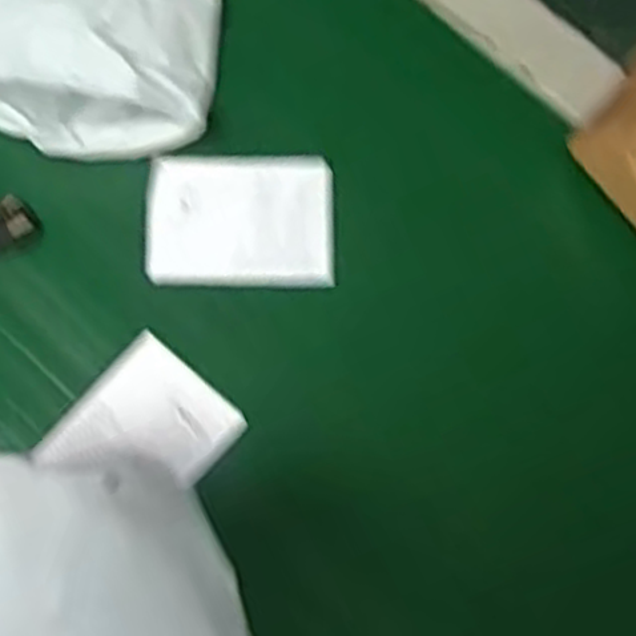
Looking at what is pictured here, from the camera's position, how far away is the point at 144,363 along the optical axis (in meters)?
0.52

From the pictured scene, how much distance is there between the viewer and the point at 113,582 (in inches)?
9.61

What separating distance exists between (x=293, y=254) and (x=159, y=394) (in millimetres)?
108

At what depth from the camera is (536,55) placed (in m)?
0.59

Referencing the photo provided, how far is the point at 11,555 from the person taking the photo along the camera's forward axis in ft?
0.79

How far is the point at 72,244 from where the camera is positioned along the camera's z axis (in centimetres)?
53.7

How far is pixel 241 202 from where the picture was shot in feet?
1.81

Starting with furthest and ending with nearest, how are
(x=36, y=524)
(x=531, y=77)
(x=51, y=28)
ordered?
(x=531, y=77) > (x=51, y=28) > (x=36, y=524)

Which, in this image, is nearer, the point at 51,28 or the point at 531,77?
the point at 51,28

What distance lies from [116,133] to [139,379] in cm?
13.9

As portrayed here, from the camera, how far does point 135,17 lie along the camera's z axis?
522 millimetres

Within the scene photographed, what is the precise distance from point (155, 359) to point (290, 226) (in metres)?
0.11

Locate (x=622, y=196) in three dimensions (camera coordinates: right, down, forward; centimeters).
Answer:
(16.1, -6.4, 55.6)

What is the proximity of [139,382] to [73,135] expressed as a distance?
142 millimetres

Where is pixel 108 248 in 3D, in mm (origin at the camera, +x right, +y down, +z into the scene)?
(-117, -39, 539)

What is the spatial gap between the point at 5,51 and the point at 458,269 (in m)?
0.29

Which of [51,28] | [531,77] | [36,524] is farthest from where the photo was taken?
[531,77]

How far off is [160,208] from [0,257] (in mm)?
93

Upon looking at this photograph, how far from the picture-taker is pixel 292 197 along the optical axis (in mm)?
555

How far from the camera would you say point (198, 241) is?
1.791 feet

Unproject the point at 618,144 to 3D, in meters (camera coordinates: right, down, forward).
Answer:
(0.157, -0.092, 0.552)

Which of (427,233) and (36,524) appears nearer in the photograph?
(36,524)

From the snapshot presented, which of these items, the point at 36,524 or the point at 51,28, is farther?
the point at 51,28
